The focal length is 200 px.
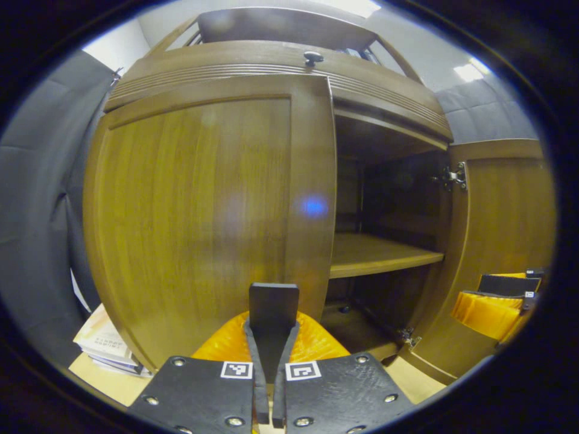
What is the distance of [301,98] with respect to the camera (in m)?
0.14

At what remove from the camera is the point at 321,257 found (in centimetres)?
14.7

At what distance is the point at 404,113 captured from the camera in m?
0.23

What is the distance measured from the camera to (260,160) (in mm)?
141

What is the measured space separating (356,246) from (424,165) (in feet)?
0.86

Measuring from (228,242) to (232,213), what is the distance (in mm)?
27

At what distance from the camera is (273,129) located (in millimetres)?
139

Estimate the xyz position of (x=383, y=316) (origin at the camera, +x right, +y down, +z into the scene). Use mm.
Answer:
(284, 320, 442)

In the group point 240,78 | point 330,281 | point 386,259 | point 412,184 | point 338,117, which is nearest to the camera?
point 240,78

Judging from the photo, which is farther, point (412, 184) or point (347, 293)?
point (347, 293)

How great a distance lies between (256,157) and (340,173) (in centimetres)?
53.3

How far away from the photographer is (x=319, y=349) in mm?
79

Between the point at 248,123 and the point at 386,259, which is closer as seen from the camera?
the point at 248,123

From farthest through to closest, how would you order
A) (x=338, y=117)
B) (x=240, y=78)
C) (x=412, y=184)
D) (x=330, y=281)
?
(x=330, y=281)
(x=412, y=184)
(x=338, y=117)
(x=240, y=78)

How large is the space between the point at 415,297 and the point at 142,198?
1.741ft

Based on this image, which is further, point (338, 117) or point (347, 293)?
point (347, 293)

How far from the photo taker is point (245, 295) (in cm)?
15.1

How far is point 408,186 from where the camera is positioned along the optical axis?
1.331ft

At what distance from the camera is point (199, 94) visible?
0.13 metres

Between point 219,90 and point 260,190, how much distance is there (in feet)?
0.38

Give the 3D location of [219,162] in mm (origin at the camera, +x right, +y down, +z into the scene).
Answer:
(-55, -50, 140)

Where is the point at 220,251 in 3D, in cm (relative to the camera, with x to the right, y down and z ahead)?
(-5.6, 3.2, 14.7)

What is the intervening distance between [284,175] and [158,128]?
5.25 inches
